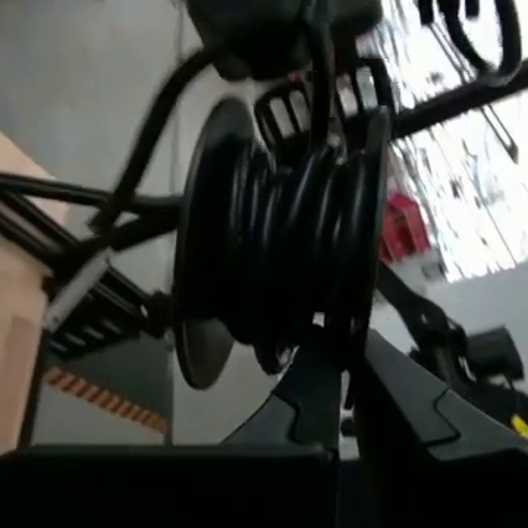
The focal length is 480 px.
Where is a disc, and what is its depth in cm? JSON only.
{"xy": [197, 273], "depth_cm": 10.7}
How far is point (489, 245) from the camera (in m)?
3.546
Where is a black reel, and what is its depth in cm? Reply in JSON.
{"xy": [279, 233], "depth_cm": 10.4}
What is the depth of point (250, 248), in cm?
10.7
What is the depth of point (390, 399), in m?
0.070
